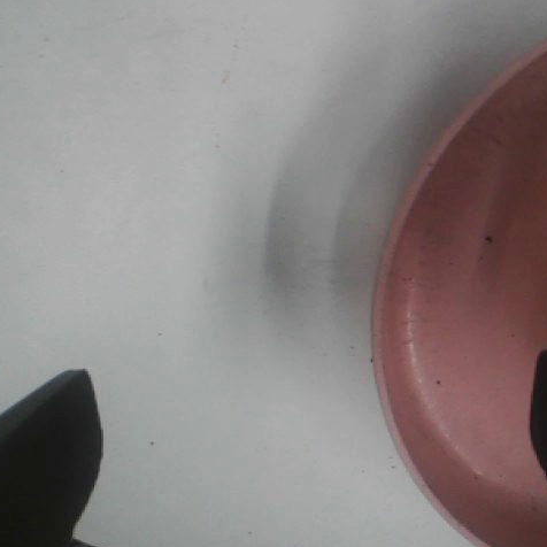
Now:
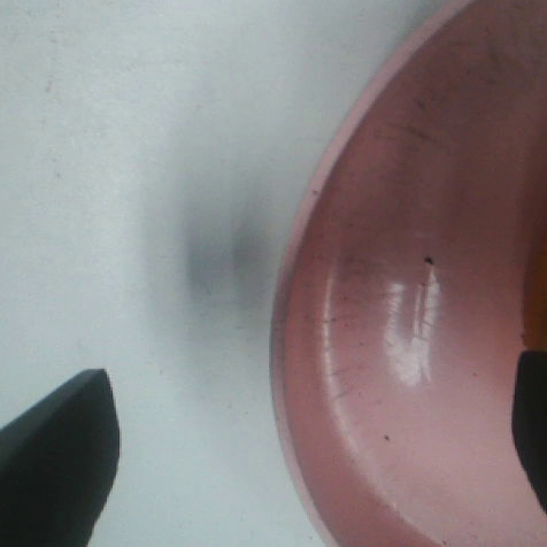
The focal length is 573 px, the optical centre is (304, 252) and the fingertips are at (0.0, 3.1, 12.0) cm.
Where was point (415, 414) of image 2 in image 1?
[462, 364]
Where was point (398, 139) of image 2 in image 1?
[480, 142]
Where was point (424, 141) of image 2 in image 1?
[498, 146]
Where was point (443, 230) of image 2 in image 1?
[502, 216]
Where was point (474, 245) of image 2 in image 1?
[527, 233]
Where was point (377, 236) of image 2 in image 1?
[453, 216]
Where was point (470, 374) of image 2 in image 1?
[509, 334]
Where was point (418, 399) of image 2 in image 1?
[466, 352]
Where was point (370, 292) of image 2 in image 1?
[441, 260]
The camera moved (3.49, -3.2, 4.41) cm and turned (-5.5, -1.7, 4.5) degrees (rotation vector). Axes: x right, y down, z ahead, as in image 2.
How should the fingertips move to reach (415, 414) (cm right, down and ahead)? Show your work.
In image 1: (462, 364)
Lens distortion: small
Without the rotation = (462, 364) rotated by (5.5, 1.7, -4.5) degrees = (484, 295)
Disparity in y = 295 - 414 = -119 px
Pixels from centre = 295 - 252 = 43 px
Depth = (focal length · move down - pixels from centre · move ahead) / disparity = (573 · (-3.2) - 43 · 4.41) / (-119) = (-1833.6 - 189.63) / (-119) = -2023.23 / (-119) = 17.0 cm
Right of the camera = (x - centre x) · depth / focal length = (415 - 304) · 17.0 / 573 = 3.3 cm
Down from the camera = (y - centre y) · depth / focal length = (414 - 252) · 17.0 / 573 = 4.8 cm
Offset = (right, down, depth) - fingertips = (3.3, 4.8, 17.0) - (0.0, 3.1, 12.0) = (3.3, 1.7, 5.0) cm
Between the fingers? no
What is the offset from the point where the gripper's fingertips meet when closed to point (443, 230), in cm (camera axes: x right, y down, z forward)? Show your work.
In image 1: (502, 216)
Lens distortion: small
Without the rotation = (502, 216) rotated by (5.5, 1.7, -4.5) degrees = (518, 143)
Disparity in y = 143 - 230 = -87 px
Pixels from centre = 143 - 252 = -109 px
Depth = (focal length · move down - pixels from centre · move ahead) / disparity = (573 · (-3.2) - (-109) · 4.41) / (-87) = (-1833.6 - (-480.69)) / (-87) = -1352.91 / (-87) = 15.6 cm
Right of the camera = (x - centre x) · depth / focal length = (443 - 304) · 15.6 / 573 = 3.8 cm
Down from the camera = (y - centre y) · depth / focal length = (230 - 252) · 15.6 / 573 = -0.6 cm
Offset = (right, down, depth) - fingertips = (3.8, -0.6, 15.6) - (0.0, 3.1, 12.0) = (3.8, -3.7, 3.6) cm
Between the fingers? no
